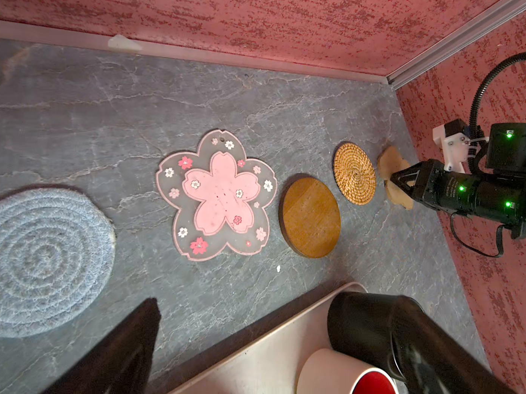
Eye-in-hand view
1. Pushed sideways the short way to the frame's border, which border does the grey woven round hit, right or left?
Left
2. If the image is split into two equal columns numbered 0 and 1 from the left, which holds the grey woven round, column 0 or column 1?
Column 0
